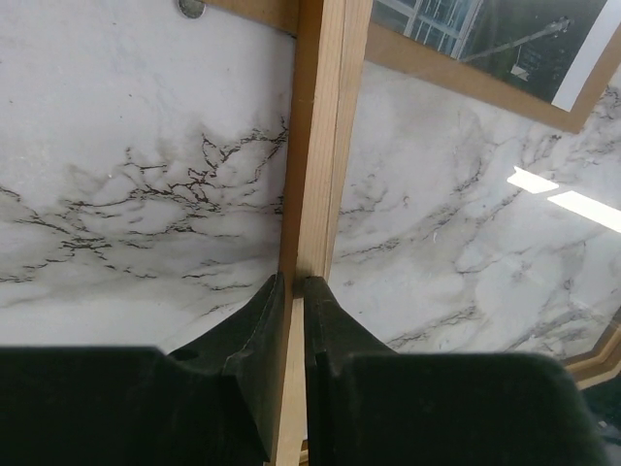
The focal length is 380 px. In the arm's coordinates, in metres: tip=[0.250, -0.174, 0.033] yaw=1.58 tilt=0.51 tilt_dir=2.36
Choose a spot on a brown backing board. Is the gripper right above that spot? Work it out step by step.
Brown backing board: pixel (391, 49)
Spot straight below the gripper: (281, 259)
Offset right in the image ~ 0.045 m
Offset up in the image ~ 0.082 m
Image right, in the arm's axes = (cos(yaw), sin(yaw)) = (cos(1.58), sin(1.58)) = (-0.009, 1.000)
Image up, in the arm's axes = (-sin(yaw), cos(yaw)) = (-1.000, -0.009)
Move = offset right * image right + offset up * image up = 0.045 * (-0.009, 1.000) + 0.082 * (-1.000, -0.009) = (-0.082, 0.044) m
Goal = tip + move = (0.250, -0.174) + (-0.082, 0.044) = (0.168, -0.130) m
Distance to move = sqrt((-0.082)**2 + 0.044**2) = 0.093 m
Lined up (within 0.02 m)? 0.093 >= 0.02, so no
